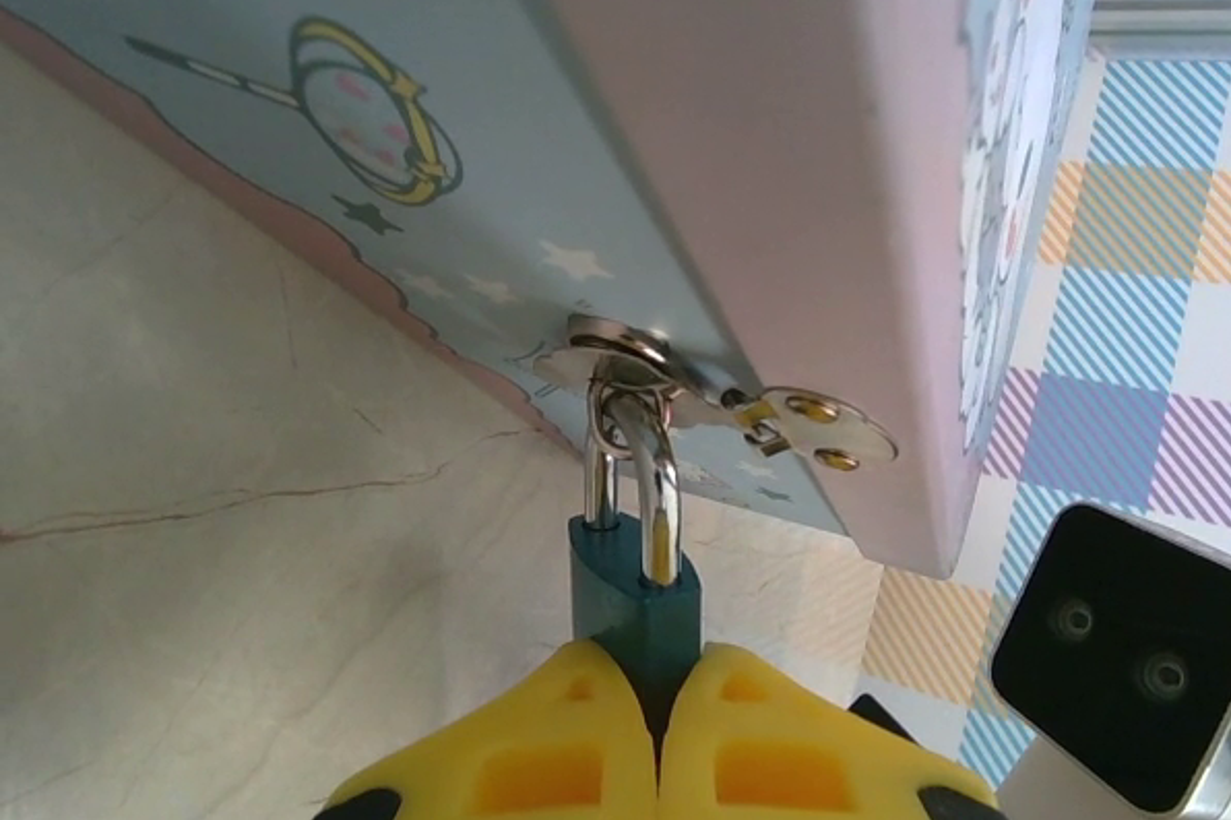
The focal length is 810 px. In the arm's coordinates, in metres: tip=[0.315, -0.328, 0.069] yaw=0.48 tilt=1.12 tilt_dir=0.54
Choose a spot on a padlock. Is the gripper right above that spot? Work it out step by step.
Padlock: at (637, 600)
Where the gripper would land: (330, 586)
Offset right in the picture ~ -0.004 m
Offset up in the picture ~ 0.017 m
Picture right, in the arm's axes = (cos(yaw), sin(yaw)) = (cos(0.48), sin(0.48)) = (0.887, 0.462)
Picture up, in the arm's axes = (-sin(yaw), cos(yaw)) = (-0.462, 0.887)
Move = offset right * picture right + offset up * picture up = -0.004 * (0.887, 0.462) + 0.017 * (-0.462, 0.887) = (-0.011, 0.013) m
New position = tip + move = (0.315, -0.328) + (-0.011, 0.013) = (0.304, -0.315) m
Distance to move = sqrt((-0.011)**2 + 0.013**2) = 0.017 m
Lined up (within 0.02 m)? 0.017 < 0.02, so yes
